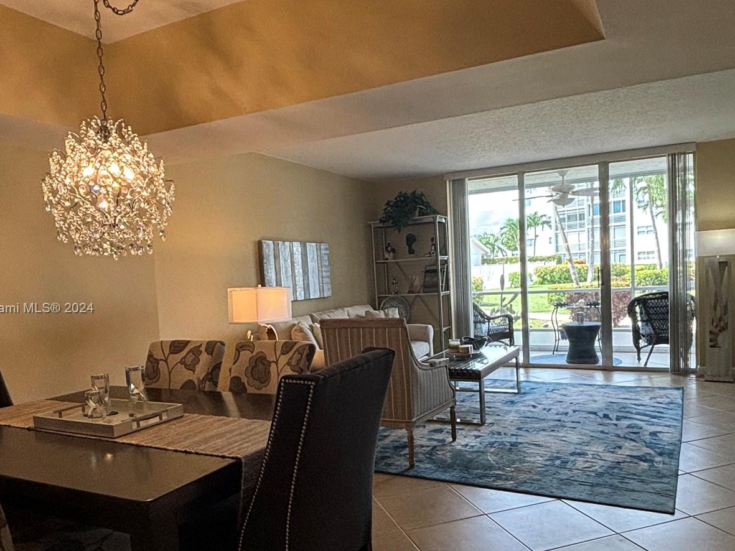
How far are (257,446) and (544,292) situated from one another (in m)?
5.96

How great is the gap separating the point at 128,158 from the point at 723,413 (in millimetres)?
4751

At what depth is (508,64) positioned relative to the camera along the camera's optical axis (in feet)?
8.13

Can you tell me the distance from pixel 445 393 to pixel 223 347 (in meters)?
1.81

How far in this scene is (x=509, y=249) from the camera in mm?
7297

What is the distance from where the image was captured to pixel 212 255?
5.04 metres

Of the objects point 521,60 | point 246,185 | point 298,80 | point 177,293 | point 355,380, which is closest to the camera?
point 355,380

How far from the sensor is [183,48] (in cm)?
322

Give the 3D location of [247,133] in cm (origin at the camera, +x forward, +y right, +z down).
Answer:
(355, -73, -87)

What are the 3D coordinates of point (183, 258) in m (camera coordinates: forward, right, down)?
(4.72, -1.50, -0.13)

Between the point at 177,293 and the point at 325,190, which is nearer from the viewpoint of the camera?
the point at 177,293

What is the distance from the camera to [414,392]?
3697 millimetres

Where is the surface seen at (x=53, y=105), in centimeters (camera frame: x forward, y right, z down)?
(319, -169, -91)

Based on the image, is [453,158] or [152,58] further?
[453,158]

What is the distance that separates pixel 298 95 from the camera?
116 inches

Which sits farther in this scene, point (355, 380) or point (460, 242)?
point (460, 242)

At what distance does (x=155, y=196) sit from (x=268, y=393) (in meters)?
1.08

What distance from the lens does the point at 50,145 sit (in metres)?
3.61

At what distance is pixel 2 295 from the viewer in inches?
134

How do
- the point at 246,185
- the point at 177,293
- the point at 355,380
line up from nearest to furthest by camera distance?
the point at 355,380 < the point at 177,293 < the point at 246,185

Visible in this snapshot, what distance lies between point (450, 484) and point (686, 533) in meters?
1.28

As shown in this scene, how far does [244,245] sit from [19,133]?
2.33 m

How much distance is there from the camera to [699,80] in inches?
157
